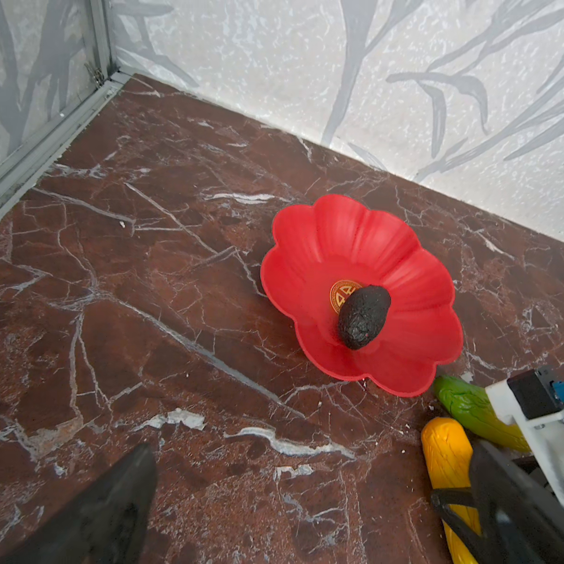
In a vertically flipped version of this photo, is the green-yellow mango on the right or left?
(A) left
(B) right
B
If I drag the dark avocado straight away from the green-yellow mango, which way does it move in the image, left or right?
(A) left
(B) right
A
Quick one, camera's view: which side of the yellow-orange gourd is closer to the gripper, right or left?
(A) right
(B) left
B
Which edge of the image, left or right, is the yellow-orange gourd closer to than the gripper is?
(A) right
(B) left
A
